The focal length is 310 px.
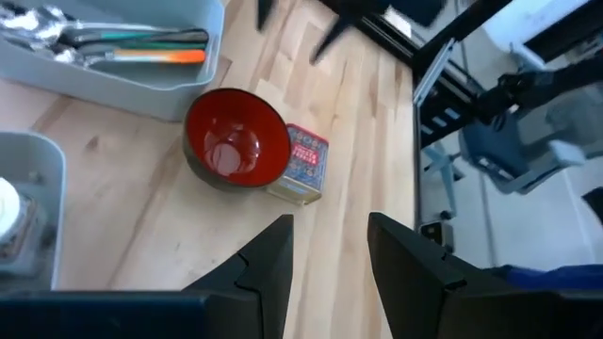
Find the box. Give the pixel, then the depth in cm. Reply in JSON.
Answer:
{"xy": [303, 162], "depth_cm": 36.9}

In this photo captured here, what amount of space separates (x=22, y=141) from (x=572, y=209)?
4.243m

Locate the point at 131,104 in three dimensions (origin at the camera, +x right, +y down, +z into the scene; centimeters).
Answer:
(-17.8, -6.9, 31.2)

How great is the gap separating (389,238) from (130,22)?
0.415 m

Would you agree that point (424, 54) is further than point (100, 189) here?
Yes

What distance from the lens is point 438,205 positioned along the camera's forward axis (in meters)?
1.978

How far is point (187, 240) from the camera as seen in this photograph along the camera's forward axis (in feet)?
1.007

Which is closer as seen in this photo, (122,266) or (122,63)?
(122,266)

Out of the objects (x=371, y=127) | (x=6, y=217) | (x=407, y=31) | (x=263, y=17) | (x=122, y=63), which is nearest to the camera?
(x=6, y=217)

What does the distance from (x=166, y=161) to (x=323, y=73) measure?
1.030ft

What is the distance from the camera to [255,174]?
1.065ft

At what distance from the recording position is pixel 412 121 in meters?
0.619

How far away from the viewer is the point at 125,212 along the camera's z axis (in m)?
0.288

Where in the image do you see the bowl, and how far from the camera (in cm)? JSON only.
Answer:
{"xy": [236, 141], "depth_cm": 34.5}

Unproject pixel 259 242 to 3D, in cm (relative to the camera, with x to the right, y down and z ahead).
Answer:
(-1.2, 1.9, 8.1)

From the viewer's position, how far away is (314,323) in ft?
1.127

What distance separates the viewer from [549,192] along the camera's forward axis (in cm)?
303.7

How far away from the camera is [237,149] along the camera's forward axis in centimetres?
34.4

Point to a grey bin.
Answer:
(193, 80)

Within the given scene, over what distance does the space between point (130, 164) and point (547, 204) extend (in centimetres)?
364.7
